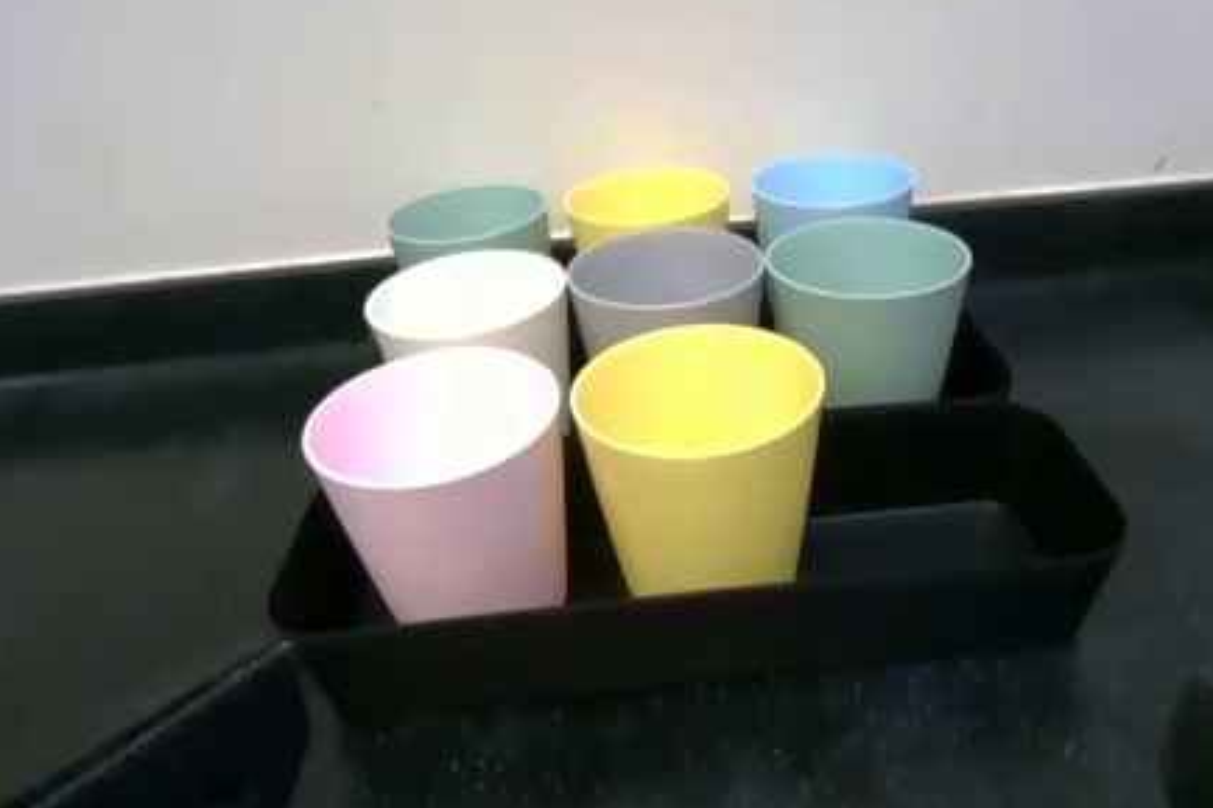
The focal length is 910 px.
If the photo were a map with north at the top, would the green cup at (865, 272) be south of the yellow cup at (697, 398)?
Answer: no
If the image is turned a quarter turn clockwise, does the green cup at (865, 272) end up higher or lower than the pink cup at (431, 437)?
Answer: lower
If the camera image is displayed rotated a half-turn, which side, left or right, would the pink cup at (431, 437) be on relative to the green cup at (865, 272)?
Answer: right
